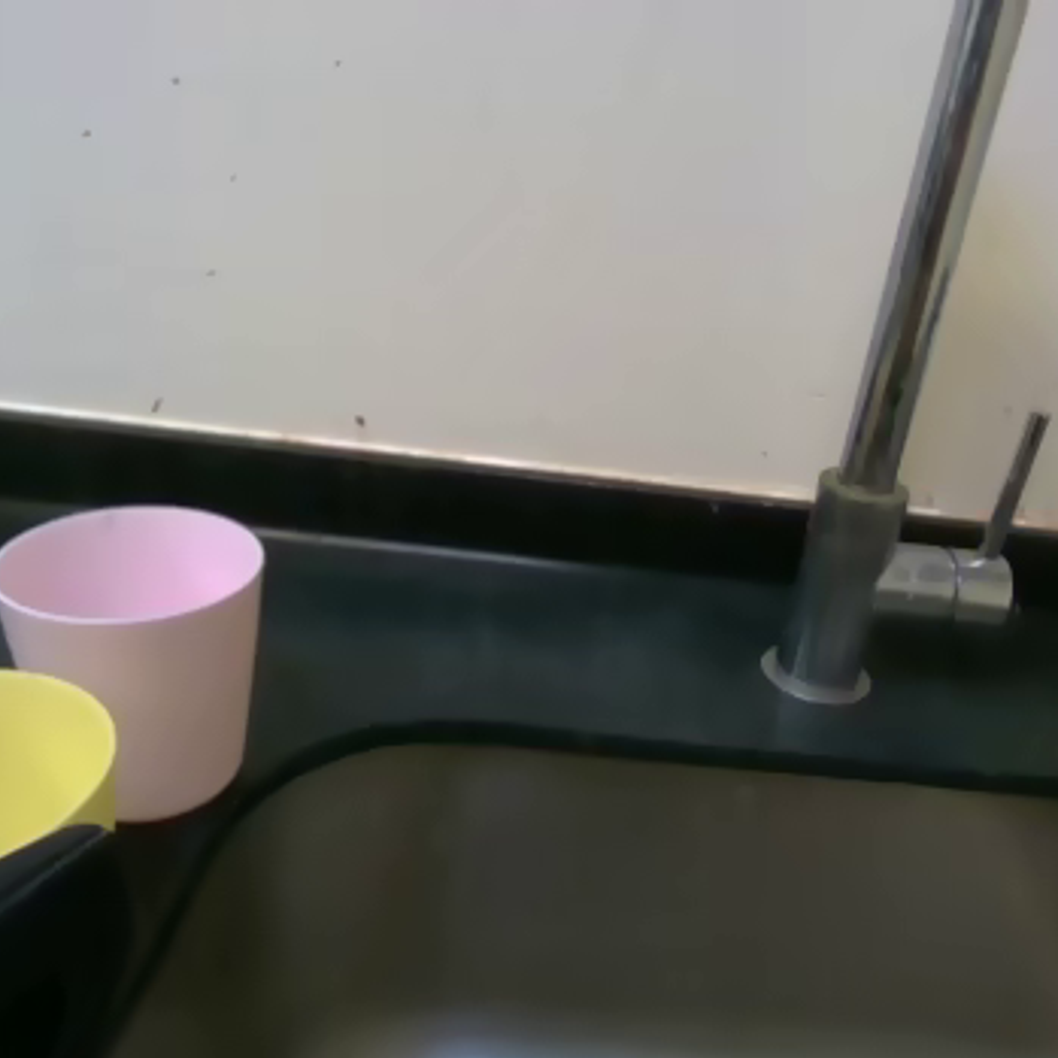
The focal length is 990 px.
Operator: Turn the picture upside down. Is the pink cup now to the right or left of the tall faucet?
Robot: Right.
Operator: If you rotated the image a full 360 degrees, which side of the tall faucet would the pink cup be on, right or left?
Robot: Left.
